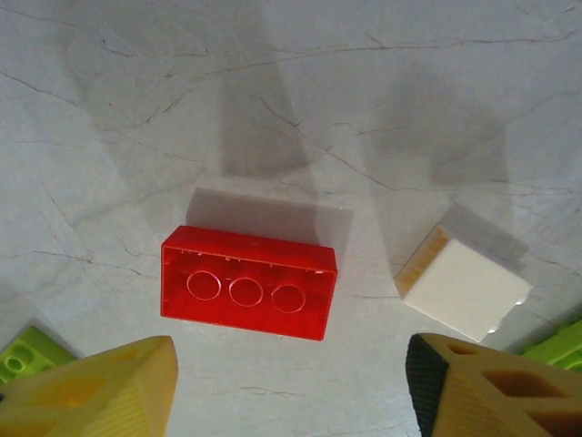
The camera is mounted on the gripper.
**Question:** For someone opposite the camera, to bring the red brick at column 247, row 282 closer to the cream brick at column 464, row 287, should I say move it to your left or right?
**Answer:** left

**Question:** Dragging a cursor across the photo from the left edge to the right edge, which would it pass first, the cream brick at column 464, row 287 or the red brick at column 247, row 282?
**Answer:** the red brick

